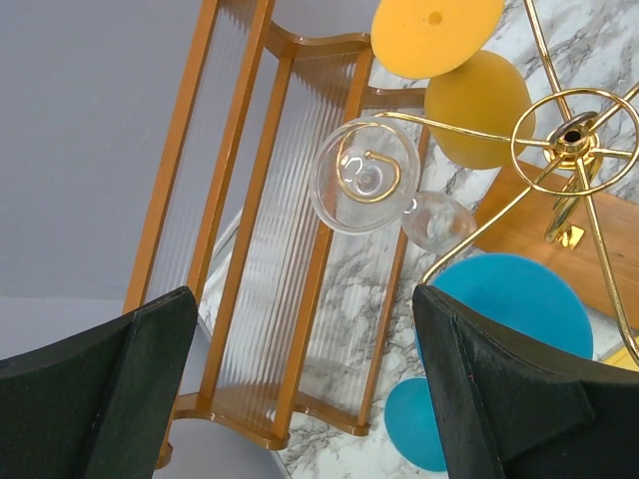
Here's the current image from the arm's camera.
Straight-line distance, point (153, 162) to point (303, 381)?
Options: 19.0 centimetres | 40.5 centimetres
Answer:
40.5 centimetres
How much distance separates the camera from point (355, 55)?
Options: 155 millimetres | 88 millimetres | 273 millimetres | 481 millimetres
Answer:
481 millimetres
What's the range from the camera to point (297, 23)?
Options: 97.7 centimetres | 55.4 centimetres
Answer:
55.4 centimetres
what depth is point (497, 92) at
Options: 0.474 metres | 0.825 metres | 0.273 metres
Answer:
0.273 metres
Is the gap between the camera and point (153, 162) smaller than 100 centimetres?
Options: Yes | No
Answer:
Yes
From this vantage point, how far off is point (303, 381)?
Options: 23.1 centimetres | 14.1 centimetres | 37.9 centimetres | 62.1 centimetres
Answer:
62.1 centimetres
